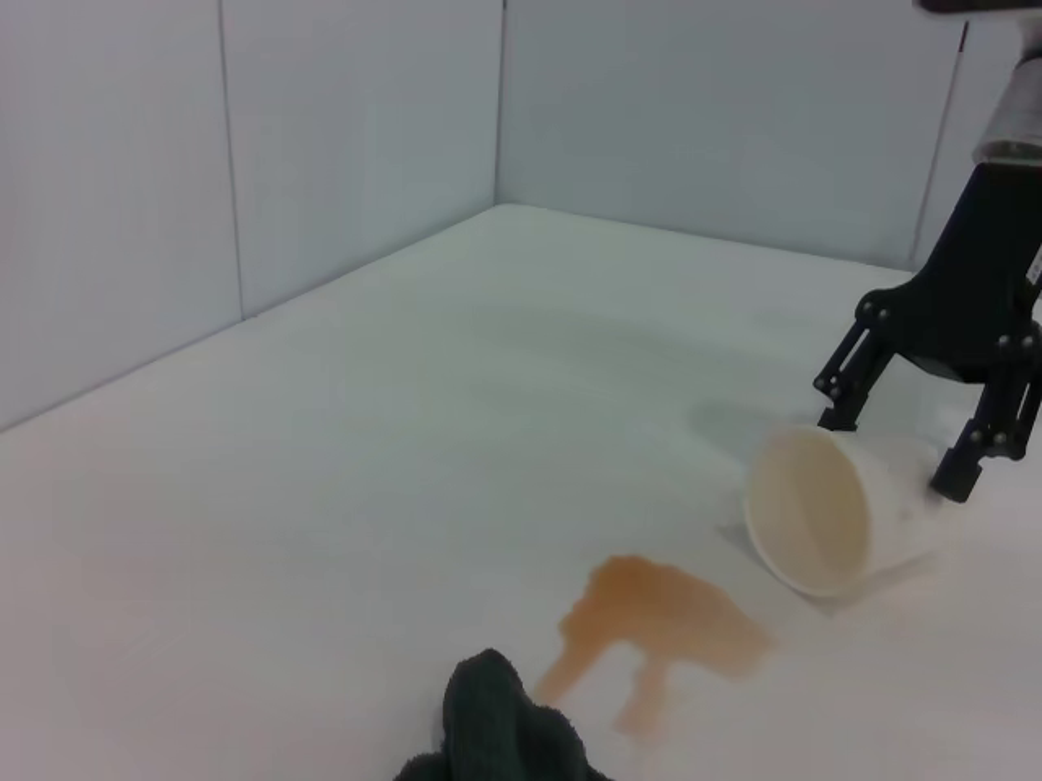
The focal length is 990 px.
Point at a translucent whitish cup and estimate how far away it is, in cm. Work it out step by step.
Location: (840, 508)
Edge pixels: (841, 594), (849, 435)
Apparent size = sqrt((849 - 841)**2 + (594 - 435)**2) = 159 px
True size ~ 6.8 cm
Distance from the camera = focal length * true size / apparent size = 990 * 6.8 / 159 = 42.3 cm
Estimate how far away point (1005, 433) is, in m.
0.402
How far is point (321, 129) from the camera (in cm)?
69.8
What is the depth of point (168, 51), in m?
0.554
